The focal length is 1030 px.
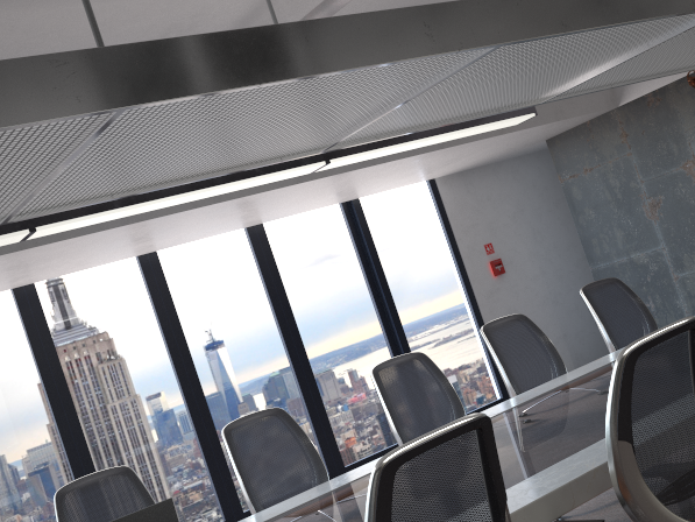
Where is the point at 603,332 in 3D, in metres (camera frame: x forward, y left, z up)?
(6.80, -1.68, -0.47)

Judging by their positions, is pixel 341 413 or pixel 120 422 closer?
pixel 120 422

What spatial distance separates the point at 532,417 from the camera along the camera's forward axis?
4.95m

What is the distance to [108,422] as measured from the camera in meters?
8.57

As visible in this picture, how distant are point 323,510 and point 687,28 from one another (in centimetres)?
296

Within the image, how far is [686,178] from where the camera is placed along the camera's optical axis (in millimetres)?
9626

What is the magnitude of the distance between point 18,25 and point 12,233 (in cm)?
108

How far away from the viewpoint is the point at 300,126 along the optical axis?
172 inches

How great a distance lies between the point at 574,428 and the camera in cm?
432

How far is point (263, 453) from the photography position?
526cm

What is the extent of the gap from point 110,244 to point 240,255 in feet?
7.27

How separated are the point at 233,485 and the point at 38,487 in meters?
1.72

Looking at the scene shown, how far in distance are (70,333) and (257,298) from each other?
6.03ft

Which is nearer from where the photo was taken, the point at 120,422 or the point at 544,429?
the point at 544,429

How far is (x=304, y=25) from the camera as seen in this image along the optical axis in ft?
11.5

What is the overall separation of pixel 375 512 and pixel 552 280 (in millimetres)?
9425

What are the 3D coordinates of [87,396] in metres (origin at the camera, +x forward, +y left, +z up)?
(8.52, 2.16, -1.13)

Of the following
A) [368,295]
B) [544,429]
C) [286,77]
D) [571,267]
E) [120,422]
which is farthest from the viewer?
[571,267]

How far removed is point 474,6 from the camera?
3.97 meters

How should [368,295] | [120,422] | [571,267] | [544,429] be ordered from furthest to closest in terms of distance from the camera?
[571,267] > [368,295] > [120,422] > [544,429]

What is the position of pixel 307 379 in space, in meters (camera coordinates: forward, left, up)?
(9.70, 0.37, -1.12)

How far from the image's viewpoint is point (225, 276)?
949cm
